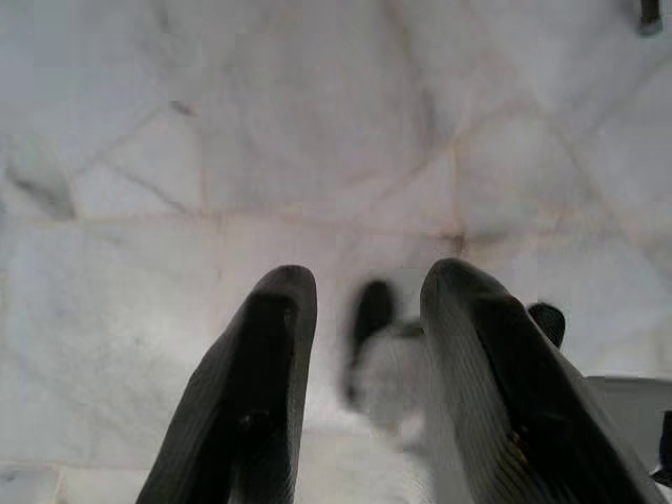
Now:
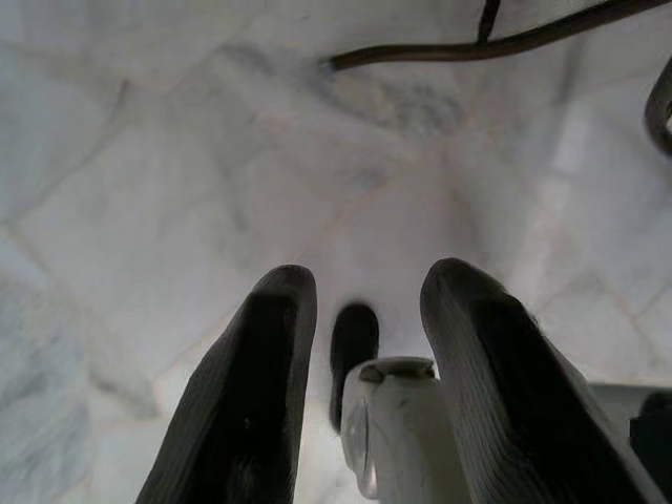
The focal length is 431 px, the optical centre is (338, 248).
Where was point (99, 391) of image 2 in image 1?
[16, 188]
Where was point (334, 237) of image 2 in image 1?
[256, 51]
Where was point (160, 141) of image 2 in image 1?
out of view
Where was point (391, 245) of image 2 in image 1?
[312, 62]
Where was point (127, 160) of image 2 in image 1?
out of view
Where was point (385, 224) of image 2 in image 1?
[308, 41]
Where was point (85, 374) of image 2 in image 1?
[3, 171]
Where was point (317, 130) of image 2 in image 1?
out of view
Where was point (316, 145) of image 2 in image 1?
out of view
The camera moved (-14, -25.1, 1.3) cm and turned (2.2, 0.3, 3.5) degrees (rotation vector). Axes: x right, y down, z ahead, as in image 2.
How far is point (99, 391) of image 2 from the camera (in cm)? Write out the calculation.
Match in image 1: (16, 188)
Lens distortion: small
With the camera's turn undone = (16, 188) rotated by (-2.2, -0.3, -3.5) degrees = (11, 224)
Parallax in y = 224 - 391 = -167 px
Pixels from centre = 224 - 248 = -24 px
Depth = (focal length * move down - pixels from centre * move ahead) / parallax = (431 * (-25.1) - (-24) * 1.3) / (-167) = (-10818.1 - (-31.2)) / (-167) = -10786.9 / (-167) = 64.6 cm
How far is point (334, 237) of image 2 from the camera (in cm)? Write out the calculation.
Match in image 1: (256, 51)
Lens distortion: small
With the camera's turn undone = (256, 51) rotated by (-2.2, -0.3, -3.5) degrees = (244, 76)
Parallax in y = 76 - 237 = -161 px
Pixels from centre = 76 - 248 = -172 px
Depth = (focal length * move down - pixels from centre * move ahead) / parallax = (431 * (-25.1) - (-172) * 1.3) / (-161) = (-10818.1 - (-223.6)) / (-161) = -10594.5 / (-161) = 65.8 cm
